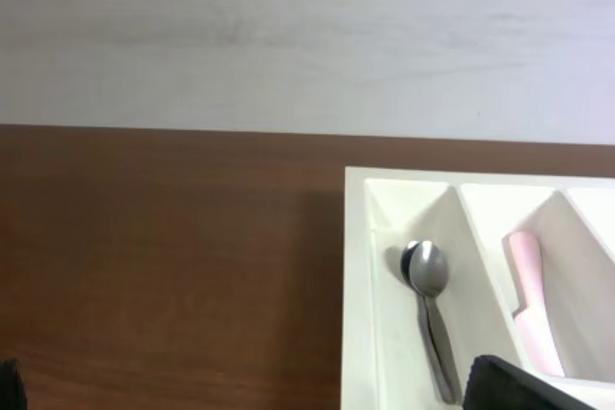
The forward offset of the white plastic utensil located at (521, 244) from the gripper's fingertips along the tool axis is 0.266 m.
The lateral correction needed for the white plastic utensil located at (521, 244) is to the right.
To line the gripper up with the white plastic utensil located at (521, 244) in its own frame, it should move 0.226 m right and 0.117 m down.
